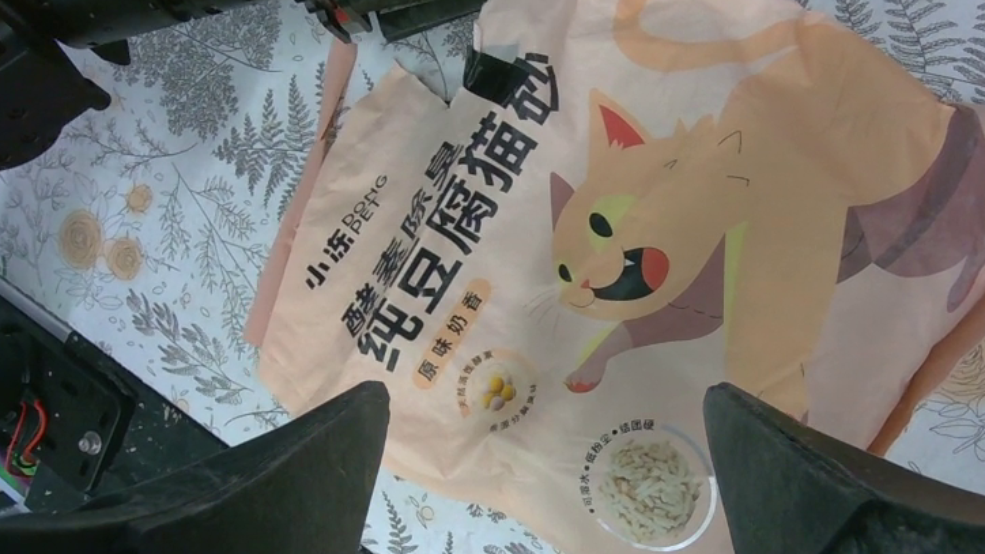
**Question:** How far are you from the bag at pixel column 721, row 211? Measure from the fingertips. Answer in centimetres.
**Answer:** The bag at pixel column 721, row 211 is 11.1 centimetres away.

